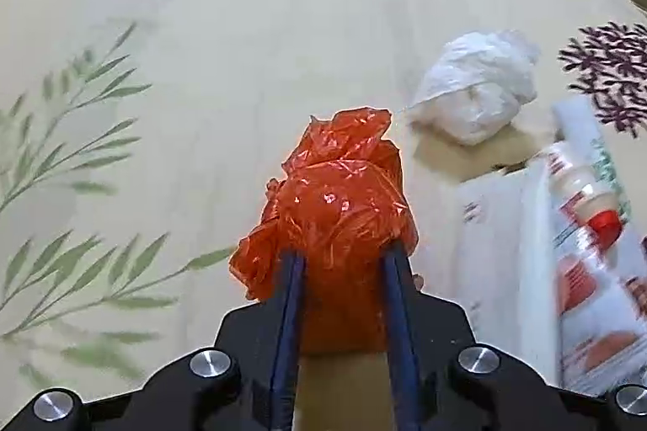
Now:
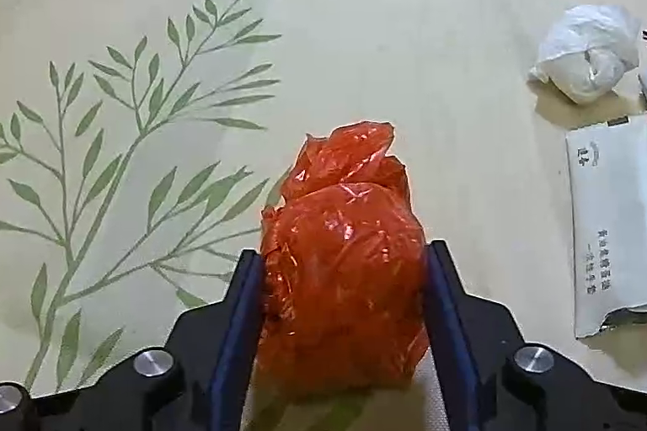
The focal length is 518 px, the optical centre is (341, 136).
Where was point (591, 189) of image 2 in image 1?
[474, 253]
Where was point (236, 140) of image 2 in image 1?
[88, 206]
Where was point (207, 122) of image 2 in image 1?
[64, 188]
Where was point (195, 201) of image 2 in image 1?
[45, 273]
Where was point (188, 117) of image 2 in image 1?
[48, 182]
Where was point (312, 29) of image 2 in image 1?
[183, 76]
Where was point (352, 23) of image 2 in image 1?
[226, 66]
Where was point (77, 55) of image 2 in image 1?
out of view
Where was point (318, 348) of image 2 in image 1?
moved
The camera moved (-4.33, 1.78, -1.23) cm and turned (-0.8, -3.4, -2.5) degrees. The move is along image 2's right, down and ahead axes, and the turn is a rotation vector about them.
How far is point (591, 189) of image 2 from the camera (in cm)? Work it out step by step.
Match in image 1: (474, 253)
Lens distortion: too large to triangulate
Depth ≈ 17.5 cm
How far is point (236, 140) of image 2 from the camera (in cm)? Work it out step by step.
Match in image 1: (88, 206)
Lens distortion: too large to triangulate
Depth ≈ 18.8 cm
